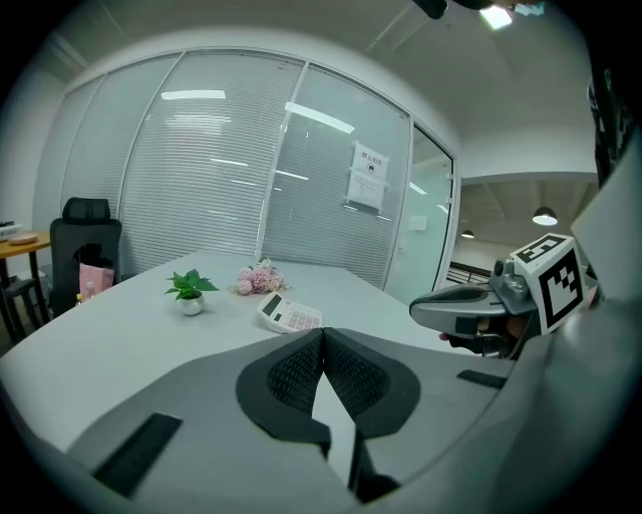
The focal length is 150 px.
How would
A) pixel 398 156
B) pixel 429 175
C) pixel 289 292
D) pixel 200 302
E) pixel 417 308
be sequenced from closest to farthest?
1. pixel 417 308
2. pixel 200 302
3. pixel 289 292
4. pixel 398 156
5. pixel 429 175

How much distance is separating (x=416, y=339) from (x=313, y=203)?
958 millimetres

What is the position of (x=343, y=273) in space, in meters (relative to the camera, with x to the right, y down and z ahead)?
(0.149, 0.112, 0.981)

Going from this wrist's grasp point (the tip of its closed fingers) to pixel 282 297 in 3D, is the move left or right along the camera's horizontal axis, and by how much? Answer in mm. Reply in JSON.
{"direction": "left", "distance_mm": 115}

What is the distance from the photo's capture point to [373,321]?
0.425 m

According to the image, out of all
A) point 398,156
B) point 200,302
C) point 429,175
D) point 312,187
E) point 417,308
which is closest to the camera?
point 417,308

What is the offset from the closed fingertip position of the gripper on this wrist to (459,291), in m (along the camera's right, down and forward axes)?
(0.174, -0.007, 0.045)

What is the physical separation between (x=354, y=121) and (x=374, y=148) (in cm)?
27.5

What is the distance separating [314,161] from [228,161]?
57.7cm

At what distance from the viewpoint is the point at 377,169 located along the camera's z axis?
3.658ft

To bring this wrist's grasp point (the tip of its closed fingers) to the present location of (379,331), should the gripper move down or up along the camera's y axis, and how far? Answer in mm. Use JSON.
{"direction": "down", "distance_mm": 152}

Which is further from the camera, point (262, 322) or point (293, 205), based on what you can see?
point (293, 205)

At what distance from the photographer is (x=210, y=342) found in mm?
223

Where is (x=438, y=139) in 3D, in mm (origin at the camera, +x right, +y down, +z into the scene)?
(1459, -1454, 1306)

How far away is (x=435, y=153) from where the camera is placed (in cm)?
146.1

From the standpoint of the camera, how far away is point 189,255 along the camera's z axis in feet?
2.243

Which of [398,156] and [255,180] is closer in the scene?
[255,180]

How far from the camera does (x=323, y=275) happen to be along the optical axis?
0.853m

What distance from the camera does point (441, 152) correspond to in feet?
4.864

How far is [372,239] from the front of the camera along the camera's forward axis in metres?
1.238

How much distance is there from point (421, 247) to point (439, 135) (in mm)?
1477

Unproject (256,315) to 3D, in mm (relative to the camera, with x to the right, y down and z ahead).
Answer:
(-162, 149, 350)

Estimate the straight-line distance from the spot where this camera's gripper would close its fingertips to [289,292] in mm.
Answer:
449

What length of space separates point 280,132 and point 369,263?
3.985ft

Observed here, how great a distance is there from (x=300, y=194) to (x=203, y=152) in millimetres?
718

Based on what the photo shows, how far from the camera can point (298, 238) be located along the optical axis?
103.6cm
